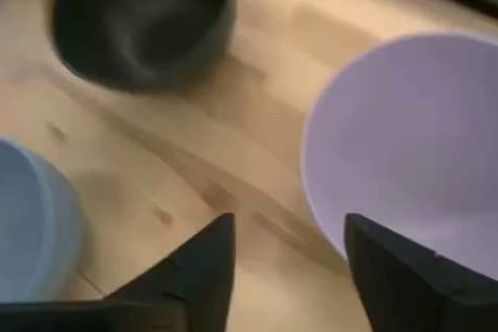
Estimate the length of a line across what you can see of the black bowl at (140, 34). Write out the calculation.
Real size ≈ 13.2 cm
Edges: (53, 37), (229, 37)
Apparent size = 229 - 53 = 176 px
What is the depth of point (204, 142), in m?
0.285
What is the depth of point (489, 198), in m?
0.218
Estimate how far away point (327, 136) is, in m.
0.211
